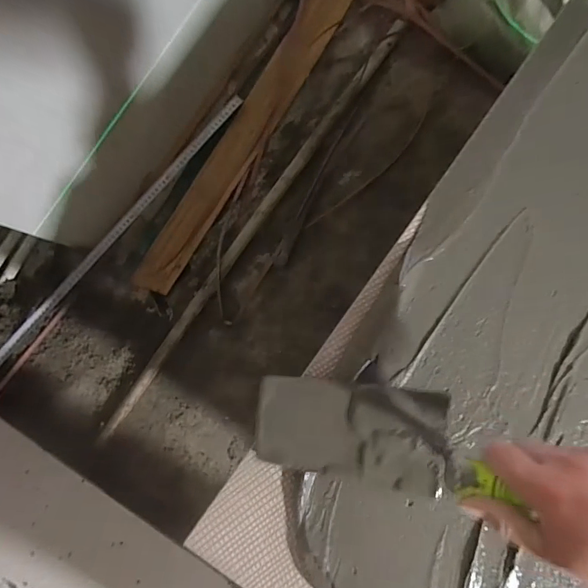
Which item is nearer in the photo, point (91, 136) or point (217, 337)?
point (91, 136)

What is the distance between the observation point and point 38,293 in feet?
2.707

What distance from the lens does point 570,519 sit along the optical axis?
26.4 centimetres

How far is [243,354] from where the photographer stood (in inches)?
32.19

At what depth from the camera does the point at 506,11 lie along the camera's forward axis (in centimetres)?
66.4

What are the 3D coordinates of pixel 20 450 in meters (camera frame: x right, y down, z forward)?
(-0.493, 0.282, 0.750)

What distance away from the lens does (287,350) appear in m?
0.825

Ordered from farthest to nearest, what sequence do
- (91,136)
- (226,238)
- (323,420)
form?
(226,238) → (91,136) → (323,420)

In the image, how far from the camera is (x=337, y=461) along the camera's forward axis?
0.399m

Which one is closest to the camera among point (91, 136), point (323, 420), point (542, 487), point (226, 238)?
point (542, 487)

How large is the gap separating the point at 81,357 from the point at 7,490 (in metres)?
0.258

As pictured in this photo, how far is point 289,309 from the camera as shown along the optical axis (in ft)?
2.700

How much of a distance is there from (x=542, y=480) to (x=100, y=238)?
0.789 m

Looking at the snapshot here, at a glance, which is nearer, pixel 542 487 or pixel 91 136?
pixel 542 487

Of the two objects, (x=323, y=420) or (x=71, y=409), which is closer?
(x=323, y=420)

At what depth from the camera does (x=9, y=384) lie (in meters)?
0.779

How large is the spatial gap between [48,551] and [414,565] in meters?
0.687

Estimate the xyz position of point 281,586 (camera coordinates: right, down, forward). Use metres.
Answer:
(-0.012, 0.293, 0.418)

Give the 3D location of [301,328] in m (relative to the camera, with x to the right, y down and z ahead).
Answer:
(0.016, 0.070, 0.839)

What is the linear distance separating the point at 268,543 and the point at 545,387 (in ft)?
1.058

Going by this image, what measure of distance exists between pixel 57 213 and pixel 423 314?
60.8 cm

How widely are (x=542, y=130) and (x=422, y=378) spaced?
28.6cm

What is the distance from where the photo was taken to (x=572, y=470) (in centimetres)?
27.6
